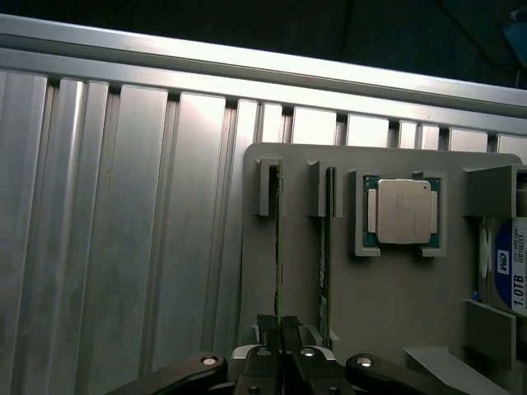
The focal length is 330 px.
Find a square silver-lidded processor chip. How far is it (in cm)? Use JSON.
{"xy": [403, 199], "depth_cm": 21.4}
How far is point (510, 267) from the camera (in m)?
0.200
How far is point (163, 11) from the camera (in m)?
1.065
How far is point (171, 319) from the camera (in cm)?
21.8
